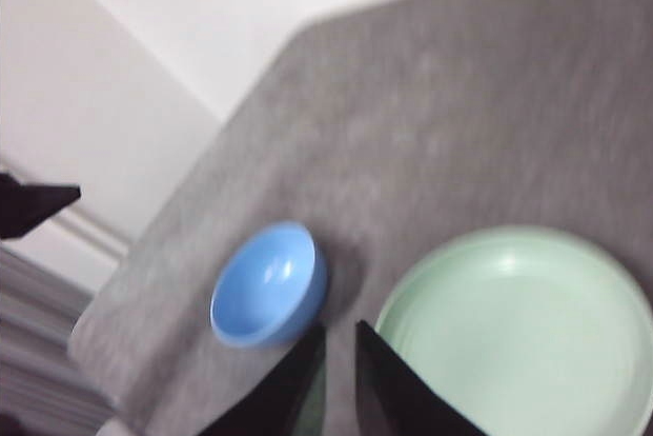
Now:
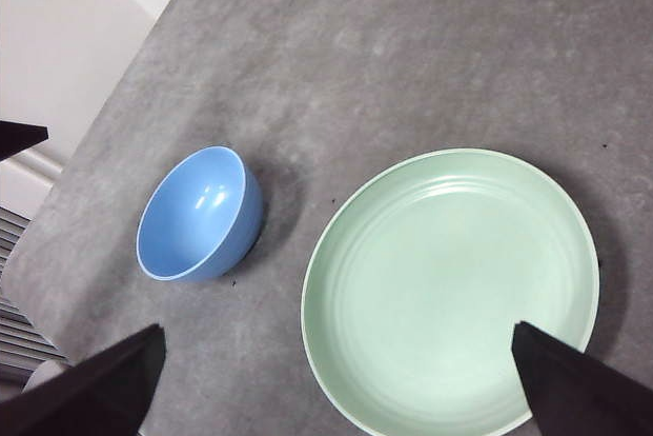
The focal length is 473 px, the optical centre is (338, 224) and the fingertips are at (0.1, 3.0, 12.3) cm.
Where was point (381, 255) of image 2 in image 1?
[441, 329]
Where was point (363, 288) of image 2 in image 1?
[425, 358]
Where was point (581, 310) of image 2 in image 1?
[639, 394]
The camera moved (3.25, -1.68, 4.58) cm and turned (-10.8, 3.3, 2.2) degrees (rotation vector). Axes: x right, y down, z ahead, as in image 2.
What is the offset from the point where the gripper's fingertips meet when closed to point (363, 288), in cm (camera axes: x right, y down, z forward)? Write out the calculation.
Same point in image 1: (425, 358)
Lens distortion: small
Corrected for the turn = (425, 358) rotated by (10.8, -3.3, -2.2) degrees = (398, 262)
Parallax in x = 398 - 363 = 35 px
Pixels from centre = 398 - 338 = 60 px
Depth = (focal length * move right - pixels from centre * move ahead) / parallax = (473 * 3.25 - 60 * 4.58) / 35 = (1537.25 - 274.8) / 35 = 1262.45 / 35 = 36.1 cm
Right of the camera = (x - centre x) * depth / focal length = (363 - 338) * 36.1 / 473 = 1.9 cm
Down from the camera = (y - centre y) * depth / focal length = (288 - 224) * 36.1 / 473 = 4.9 cm
From the fingertips = (right, down, depth) - fingertips = (1.9, 4.9, 36.1) - (0.1, 3.0, 12.3) = (1.8, 1.9, 23.8) cm
Would the fingertips close on that exact spot? no
